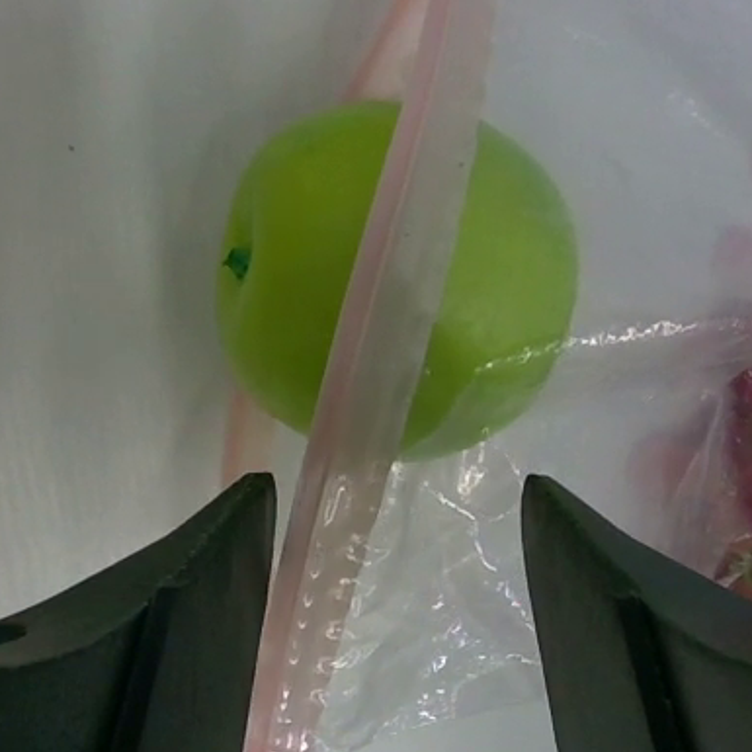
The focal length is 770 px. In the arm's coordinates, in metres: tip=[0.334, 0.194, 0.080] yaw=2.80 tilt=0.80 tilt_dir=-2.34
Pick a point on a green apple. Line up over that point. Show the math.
Green apple: pixel (307, 186)
Spot straight below the gripper: (295, 426)
Offset right in the image: about -0.014 m
Offset up in the image: about 0.059 m
Image right, in the arm's axes = (cos(yaw), sin(yaw)) = (cos(2.80), sin(2.80)) = (-0.942, 0.335)
Image up, in the arm's axes = (-sin(yaw), cos(yaw)) = (-0.335, -0.942)
Move = offset right * image right + offset up * image up = -0.014 * (-0.942, 0.335) + 0.059 * (-0.335, -0.942) = (-0.007, -0.060) m
Goal = tip + move = (0.334, 0.194) + (-0.007, -0.060) = (0.327, 0.134) m
Length of the move = sqrt((-0.007)^2 + (-0.060)^2) = 0.060 m
Lined up already (within 0.02 m)? 0.060 >= 0.02, so no
